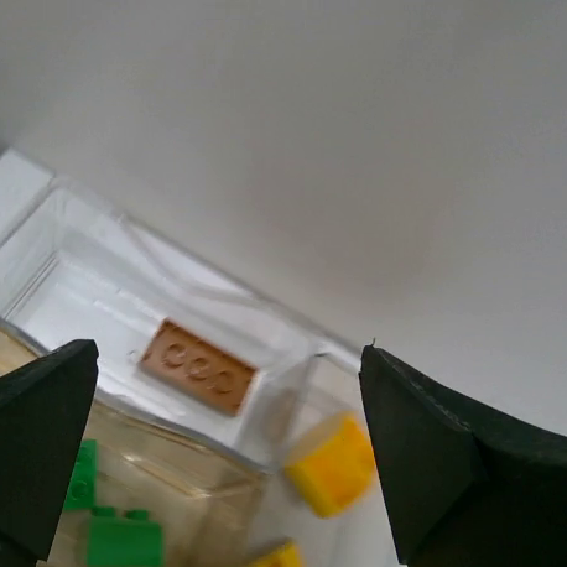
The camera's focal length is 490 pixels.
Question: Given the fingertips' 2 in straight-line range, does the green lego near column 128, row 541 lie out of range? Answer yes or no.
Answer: Yes.

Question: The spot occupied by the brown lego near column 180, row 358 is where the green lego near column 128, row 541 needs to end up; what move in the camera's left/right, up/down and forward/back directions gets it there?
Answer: 0.5 in to the right, 2.7 in up, 2.9 in forward.

